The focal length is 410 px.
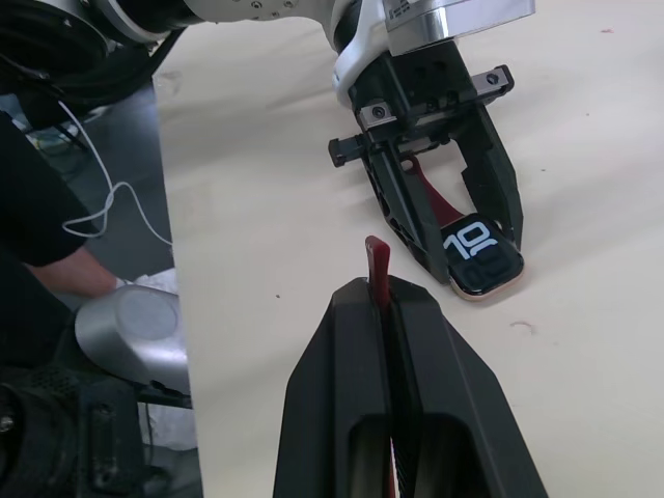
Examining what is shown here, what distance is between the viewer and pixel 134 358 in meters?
0.365

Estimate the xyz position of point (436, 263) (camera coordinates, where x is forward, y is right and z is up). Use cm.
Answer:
(18.2, 4.7, -0.9)

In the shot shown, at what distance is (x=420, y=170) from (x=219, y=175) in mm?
128

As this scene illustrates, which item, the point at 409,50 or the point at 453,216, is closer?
the point at 409,50

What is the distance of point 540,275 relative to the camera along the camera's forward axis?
184 millimetres

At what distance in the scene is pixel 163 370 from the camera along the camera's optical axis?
14.52 inches

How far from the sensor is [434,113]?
0.590 feet

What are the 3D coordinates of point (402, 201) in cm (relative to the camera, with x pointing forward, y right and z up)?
(18.5, 3.2, 1.9)

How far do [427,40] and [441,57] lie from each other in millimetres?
55

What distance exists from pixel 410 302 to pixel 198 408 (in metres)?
0.140

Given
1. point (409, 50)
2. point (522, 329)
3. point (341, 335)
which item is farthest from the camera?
point (522, 329)

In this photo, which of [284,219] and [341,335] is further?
[284,219]

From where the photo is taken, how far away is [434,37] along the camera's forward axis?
5.14 inches

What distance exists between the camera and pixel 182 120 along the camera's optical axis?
30.5 cm

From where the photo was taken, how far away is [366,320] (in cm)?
7.2

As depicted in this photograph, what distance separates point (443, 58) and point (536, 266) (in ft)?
0.342

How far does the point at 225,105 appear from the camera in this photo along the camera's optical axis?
1.003 feet

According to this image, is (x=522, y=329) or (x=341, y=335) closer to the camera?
(x=341, y=335)

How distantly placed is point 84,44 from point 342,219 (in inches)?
7.45

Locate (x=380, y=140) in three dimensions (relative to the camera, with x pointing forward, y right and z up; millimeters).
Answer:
(184, 22, 47)

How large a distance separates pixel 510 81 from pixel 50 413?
36.5 centimetres

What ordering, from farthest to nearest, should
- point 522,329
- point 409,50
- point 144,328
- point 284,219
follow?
point 144,328
point 284,219
point 522,329
point 409,50

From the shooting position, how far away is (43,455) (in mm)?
267
